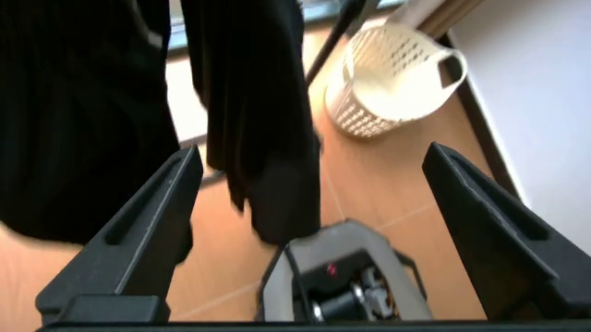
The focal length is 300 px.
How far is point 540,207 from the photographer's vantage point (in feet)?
4.41

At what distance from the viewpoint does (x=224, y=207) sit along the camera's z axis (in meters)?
1.15

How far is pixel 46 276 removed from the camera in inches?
38.61
